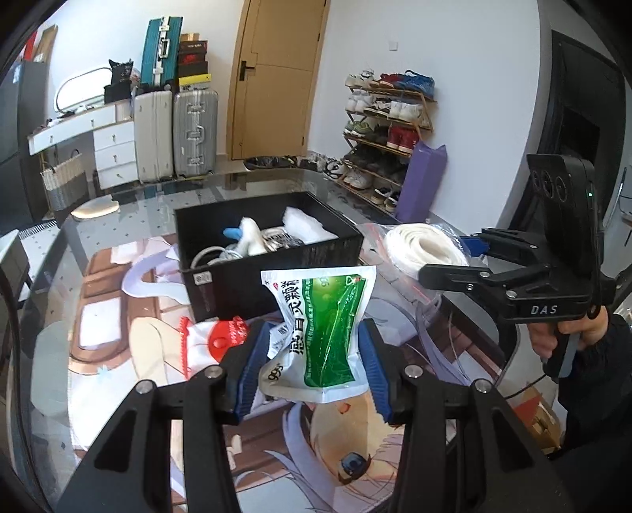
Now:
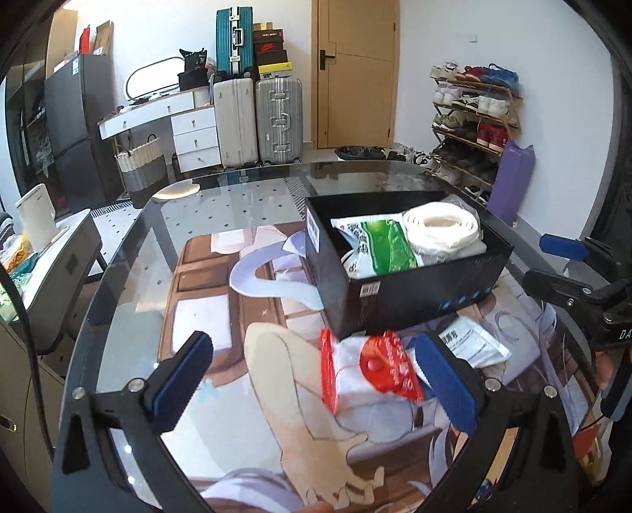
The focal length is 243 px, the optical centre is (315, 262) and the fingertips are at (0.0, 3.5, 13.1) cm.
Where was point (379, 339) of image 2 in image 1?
[225, 323]
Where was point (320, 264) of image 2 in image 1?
[181, 264]
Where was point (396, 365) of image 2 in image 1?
[237, 343]
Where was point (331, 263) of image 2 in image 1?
[181, 262]
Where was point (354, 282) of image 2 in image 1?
[186, 272]
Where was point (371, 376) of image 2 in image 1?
[215, 352]
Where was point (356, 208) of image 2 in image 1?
[221, 214]
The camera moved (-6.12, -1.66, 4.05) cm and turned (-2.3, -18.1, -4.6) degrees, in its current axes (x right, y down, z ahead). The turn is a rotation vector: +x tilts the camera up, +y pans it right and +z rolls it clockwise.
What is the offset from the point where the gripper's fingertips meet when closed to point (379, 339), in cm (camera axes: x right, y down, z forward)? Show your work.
Match in image 1: (225, 323)
Lens distortion: too large to triangulate
Depth ≈ 16.2 cm
Right of the camera ≈ 4.5 cm
Down from the camera ≈ 5.5 cm
Offset = (right, down, depth) - fingertips = (4.5, 5.5, 16.2) - (0.0, 3.5, 13.1) = (4.5, 2.0, 3.1) cm
Would closing now pinch that exact spot? no
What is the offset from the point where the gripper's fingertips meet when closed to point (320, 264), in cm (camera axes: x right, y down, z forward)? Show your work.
Match in image 1: (181, 264)
Lens distortion: too large to triangulate
Depth ≈ 20.2 cm
Right of the camera = (x - centre x) * depth / focal length = (320 - 315) * 20.2 / 243 = 0.4 cm
Down from the camera = (y - centre y) * depth / focal length = (264 - 262) * 20.2 / 243 = 0.2 cm
Offset = (right, down, depth) - fingertips = (0.4, 0.2, 20.2) - (0.0, 3.5, 13.1) = (0.4, -3.3, 7.1) cm
Would closing now pinch that exact spot? no
